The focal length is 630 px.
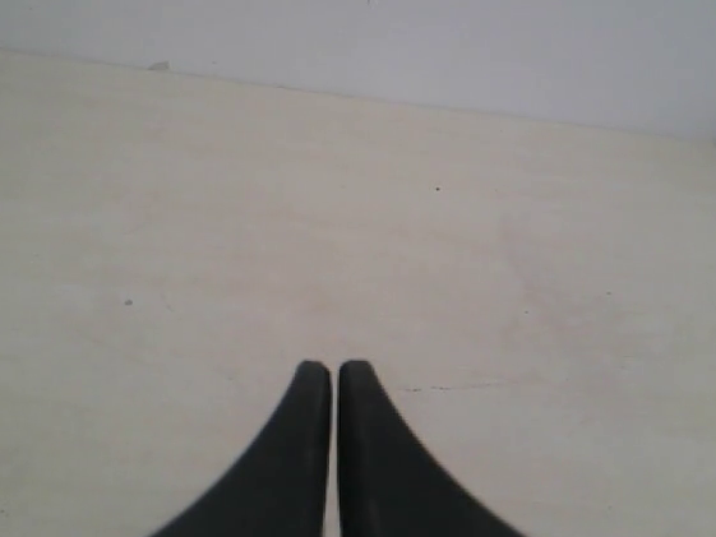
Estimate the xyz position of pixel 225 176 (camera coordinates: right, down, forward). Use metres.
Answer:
(-0.111, -0.077, 0.519)

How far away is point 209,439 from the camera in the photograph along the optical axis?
0.316m

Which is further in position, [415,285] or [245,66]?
[245,66]

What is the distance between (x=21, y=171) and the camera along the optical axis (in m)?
0.487

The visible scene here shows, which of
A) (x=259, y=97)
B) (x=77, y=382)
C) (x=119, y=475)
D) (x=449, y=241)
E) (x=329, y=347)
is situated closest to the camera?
(x=119, y=475)

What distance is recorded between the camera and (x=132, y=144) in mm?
543

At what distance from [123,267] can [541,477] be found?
280mm

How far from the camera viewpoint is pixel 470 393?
0.362m

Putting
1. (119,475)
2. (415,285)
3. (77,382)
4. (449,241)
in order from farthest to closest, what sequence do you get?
(449,241), (415,285), (77,382), (119,475)

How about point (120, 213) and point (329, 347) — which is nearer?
point (329, 347)

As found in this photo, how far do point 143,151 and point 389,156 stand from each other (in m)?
0.220

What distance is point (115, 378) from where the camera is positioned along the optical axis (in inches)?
13.31

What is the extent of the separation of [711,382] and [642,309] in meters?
0.067

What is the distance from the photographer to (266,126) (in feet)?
1.975

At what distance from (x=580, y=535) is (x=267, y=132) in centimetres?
43.1

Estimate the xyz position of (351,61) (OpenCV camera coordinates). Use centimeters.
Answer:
(-0.7, -21.8, 65.5)

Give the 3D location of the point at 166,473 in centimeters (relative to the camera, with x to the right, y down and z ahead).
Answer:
(-8.9, 9.6, 29.8)

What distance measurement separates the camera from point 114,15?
0.641m

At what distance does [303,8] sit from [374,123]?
0.439 ft

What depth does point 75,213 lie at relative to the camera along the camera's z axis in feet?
1.480

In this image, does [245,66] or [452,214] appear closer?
[452,214]

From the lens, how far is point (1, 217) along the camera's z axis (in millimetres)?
437

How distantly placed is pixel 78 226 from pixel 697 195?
21.15 inches
